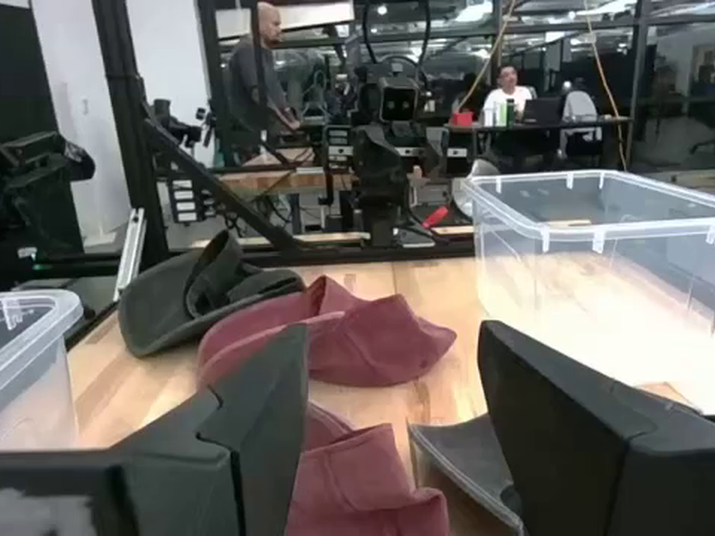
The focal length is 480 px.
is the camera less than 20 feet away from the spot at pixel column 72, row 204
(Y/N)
Y.
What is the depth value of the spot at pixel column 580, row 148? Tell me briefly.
Around 15.2 feet.
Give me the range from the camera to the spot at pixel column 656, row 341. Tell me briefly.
The camera is 1.4 feet from the spot at pixel column 656, row 341.
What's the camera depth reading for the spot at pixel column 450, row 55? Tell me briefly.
I'd estimate 14.8 feet.
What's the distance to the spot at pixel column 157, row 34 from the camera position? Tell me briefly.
11.3 feet or so.
